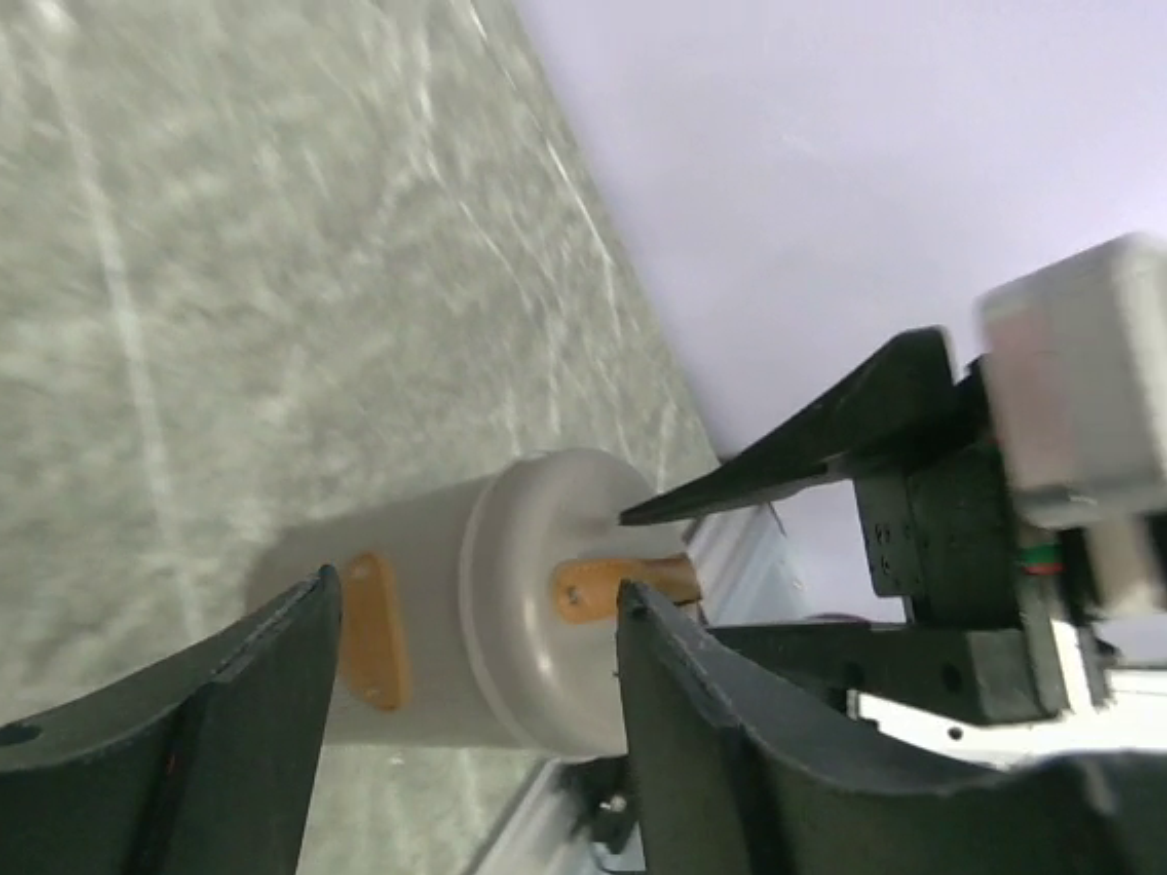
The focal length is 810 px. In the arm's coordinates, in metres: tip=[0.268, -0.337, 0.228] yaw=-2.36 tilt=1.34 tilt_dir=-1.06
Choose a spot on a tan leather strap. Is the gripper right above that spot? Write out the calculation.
Tan leather strap: pixel (586, 584)
Spot straight below the gripper: (48, 676)
Error right in the image ≈ 0.094 m
Error up in the image ≈ 0.027 m
Image right, in the arm's axes = (cos(yaw), sin(yaw)) = (cos(-2.36), sin(-2.36)) = (-0.710, -0.704)
Image up, in the arm's axes = (-sin(yaw), cos(yaw)) = (0.704, -0.710)
Move = error right × image right + error up × image up = 0.094 × (-0.710, -0.704) + 0.027 × (0.704, -0.710) = (-0.048, -0.085) m
Target = tip + move = (0.268, -0.337) + (-0.048, -0.085) = (0.220, -0.422) m
Distance to move = √((-0.048)² + (-0.085)²) = 0.098 m
Lined up (within 0.02 m)? 0.098 ≥ 0.02, so no
